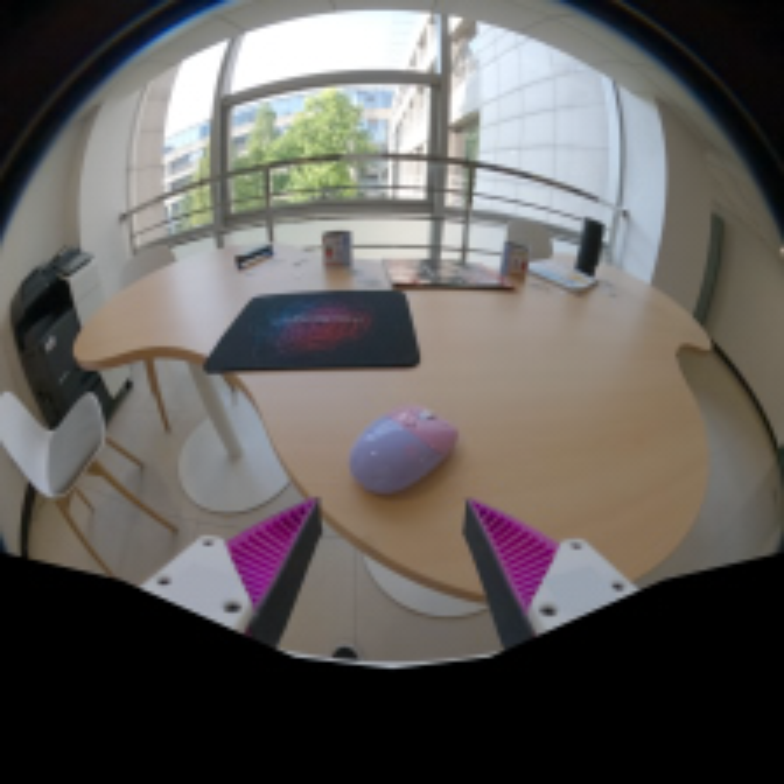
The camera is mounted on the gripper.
the pale lilac mouse at (400, 446) span across - 8.1 cm
